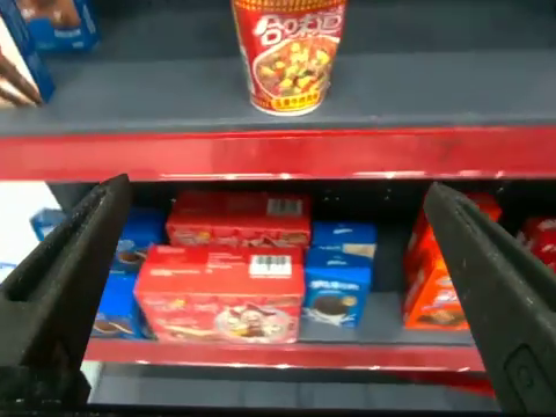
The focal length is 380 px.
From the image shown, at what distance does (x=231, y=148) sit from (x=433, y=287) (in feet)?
1.300

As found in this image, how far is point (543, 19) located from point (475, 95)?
0.220 metres

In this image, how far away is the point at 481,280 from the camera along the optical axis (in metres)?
0.097

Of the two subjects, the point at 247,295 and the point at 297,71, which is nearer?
the point at 297,71

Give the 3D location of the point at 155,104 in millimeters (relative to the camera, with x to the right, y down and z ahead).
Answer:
(-113, -96, 343)

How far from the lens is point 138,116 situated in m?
0.328

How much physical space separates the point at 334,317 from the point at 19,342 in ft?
1.992

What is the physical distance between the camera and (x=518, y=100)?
342 millimetres

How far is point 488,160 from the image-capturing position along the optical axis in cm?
32.7

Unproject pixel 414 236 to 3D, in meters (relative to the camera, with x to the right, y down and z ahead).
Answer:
(0.221, 0.047, 0.632)

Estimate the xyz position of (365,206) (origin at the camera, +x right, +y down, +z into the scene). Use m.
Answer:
(0.182, -0.003, 0.805)

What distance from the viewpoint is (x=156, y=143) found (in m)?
0.316

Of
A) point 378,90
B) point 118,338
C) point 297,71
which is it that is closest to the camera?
point 297,71

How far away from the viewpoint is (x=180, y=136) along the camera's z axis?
0.315 meters

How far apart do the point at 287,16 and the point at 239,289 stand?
0.366 meters

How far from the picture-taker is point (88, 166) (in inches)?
12.75

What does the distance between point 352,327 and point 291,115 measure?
0.443 metres

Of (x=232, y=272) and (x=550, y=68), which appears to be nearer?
(x=550, y=68)

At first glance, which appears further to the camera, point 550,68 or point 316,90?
point 550,68

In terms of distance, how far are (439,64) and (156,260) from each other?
445 mm

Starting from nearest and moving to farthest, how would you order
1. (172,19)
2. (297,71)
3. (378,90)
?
1. (297,71)
2. (378,90)
3. (172,19)

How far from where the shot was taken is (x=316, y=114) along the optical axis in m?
0.328

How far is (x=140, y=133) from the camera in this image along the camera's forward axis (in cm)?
31.5
